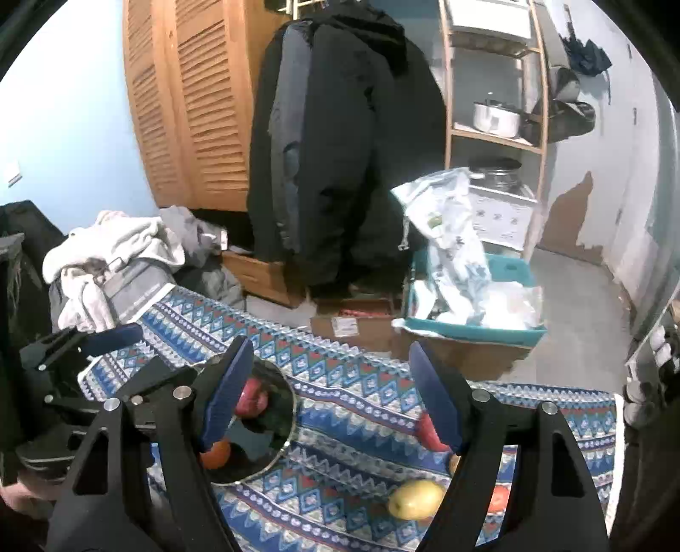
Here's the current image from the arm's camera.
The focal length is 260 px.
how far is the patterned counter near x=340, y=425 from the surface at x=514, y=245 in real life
27.0 in
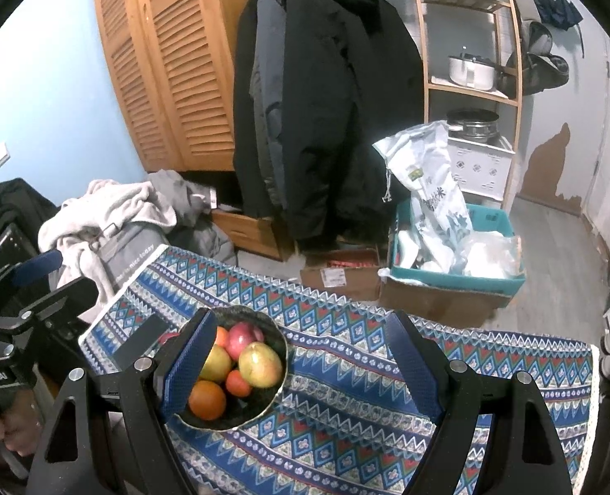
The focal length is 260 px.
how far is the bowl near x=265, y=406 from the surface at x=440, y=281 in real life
17.3 in
